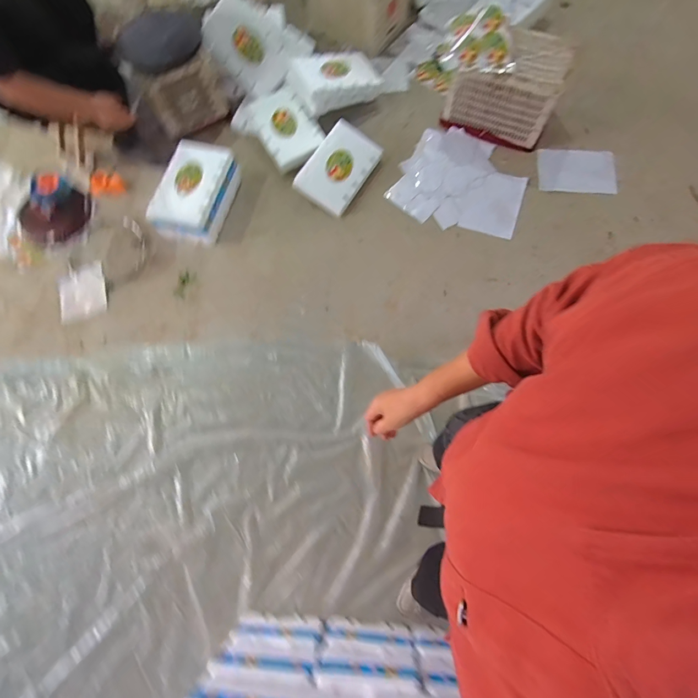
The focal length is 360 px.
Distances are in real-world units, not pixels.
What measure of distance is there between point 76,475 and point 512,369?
1510mm

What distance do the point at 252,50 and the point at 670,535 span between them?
6.519 ft

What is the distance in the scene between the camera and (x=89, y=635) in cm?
113.2

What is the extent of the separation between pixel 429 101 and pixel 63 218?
60.56 inches

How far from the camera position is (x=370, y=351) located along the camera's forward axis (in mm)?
1355

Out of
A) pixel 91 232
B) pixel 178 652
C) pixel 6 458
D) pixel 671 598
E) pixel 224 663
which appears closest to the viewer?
pixel 671 598

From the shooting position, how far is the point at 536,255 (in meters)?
1.390

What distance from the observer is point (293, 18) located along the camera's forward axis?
163.6cm

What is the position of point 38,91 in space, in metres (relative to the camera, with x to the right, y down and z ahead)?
(-1.082, -0.898, 1.250)

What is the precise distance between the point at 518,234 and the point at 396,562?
127.8 cm

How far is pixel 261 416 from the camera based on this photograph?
51.85 inches

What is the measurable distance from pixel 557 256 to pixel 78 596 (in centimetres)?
206.8

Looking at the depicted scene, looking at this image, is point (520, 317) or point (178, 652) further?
point (178, 652)

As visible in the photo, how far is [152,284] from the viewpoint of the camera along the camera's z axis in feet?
4.974

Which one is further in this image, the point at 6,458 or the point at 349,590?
the point at 6,458

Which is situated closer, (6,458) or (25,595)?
(25,595)

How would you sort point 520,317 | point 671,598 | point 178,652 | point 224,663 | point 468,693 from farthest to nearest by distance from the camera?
point 178,652 → point 224,663 → point 520,317 → point 468,693 → point 671,598

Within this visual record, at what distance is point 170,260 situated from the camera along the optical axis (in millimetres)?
1537

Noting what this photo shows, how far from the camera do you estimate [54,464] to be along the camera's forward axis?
1296mm

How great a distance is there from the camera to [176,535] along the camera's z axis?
1.214 m

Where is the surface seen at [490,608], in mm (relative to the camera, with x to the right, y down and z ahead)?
(90, 166, 228)

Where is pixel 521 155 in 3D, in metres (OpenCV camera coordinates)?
(0.744, -0.835, 1.545)

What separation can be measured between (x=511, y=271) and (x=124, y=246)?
1.590m
